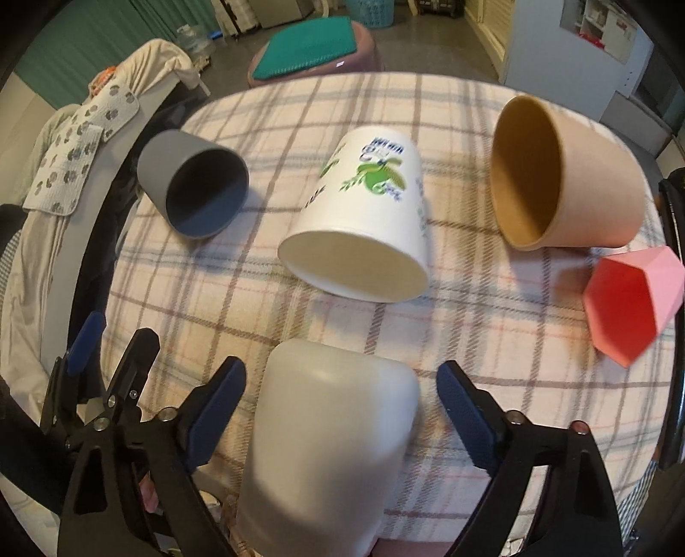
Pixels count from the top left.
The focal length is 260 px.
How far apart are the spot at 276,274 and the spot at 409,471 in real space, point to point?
149 mm.
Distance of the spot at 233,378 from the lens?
96 mm.
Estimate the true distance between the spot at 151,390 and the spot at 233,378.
152 mm.
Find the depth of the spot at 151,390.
171 mm.
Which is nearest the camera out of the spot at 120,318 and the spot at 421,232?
The spot at 421,232.
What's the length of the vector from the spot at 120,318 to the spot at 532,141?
375 mm.
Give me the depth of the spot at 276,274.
171 mm.
